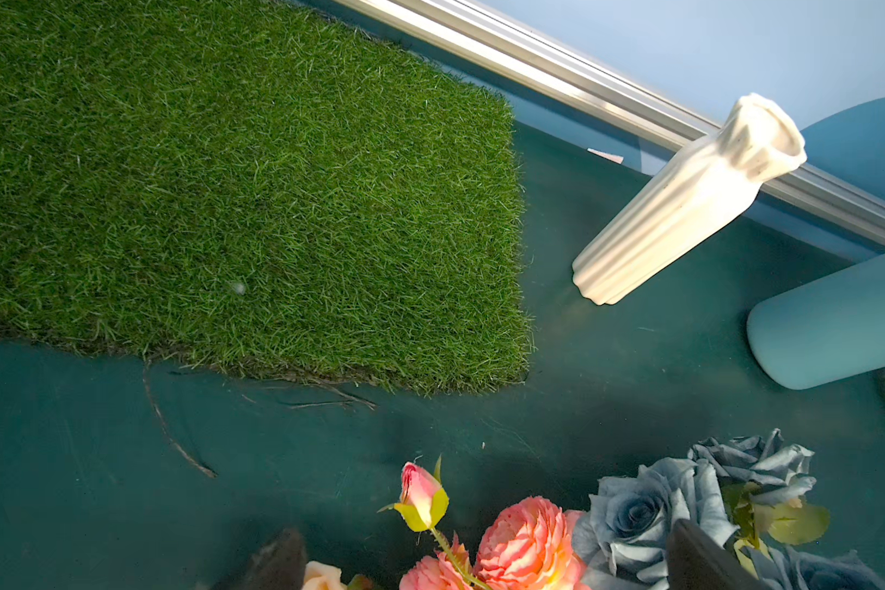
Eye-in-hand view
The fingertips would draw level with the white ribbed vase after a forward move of 16.9 cm.
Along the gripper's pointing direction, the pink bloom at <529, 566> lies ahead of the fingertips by 6.1 cm.
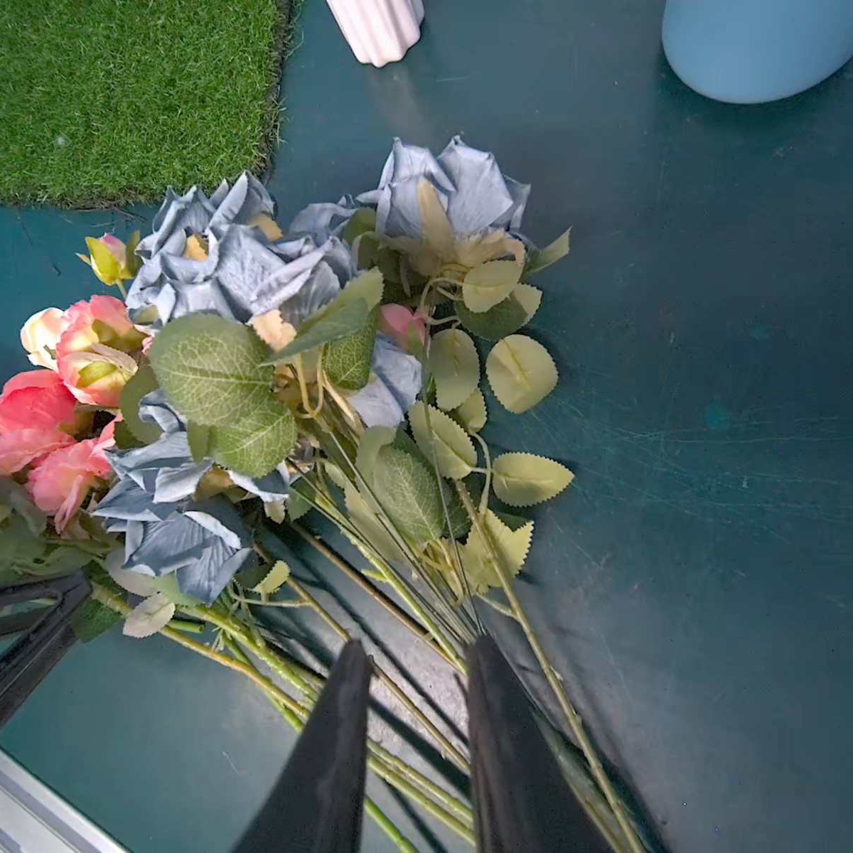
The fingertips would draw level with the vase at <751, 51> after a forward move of 21.8 cm.
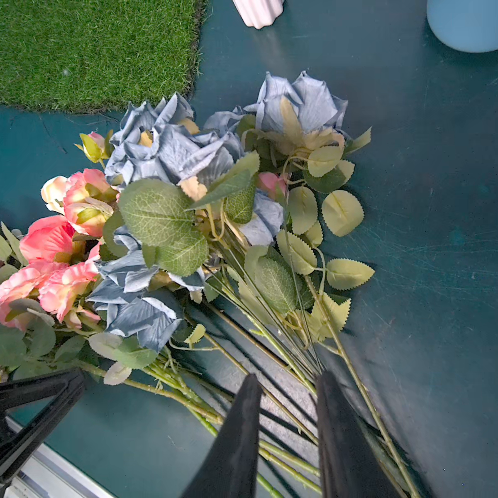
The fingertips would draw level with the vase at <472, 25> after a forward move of 22.3 cm.
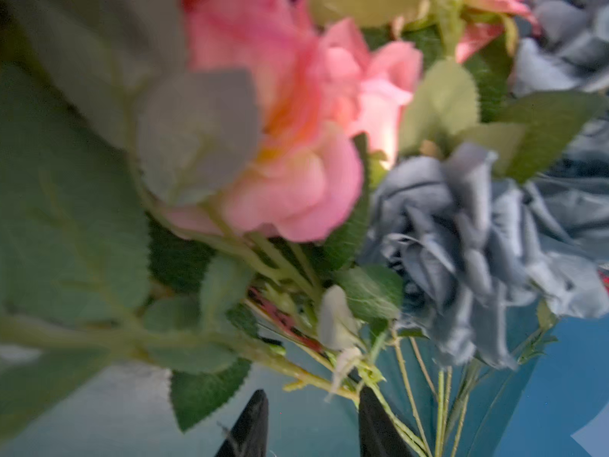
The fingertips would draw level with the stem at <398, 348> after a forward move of 8.9 cm.
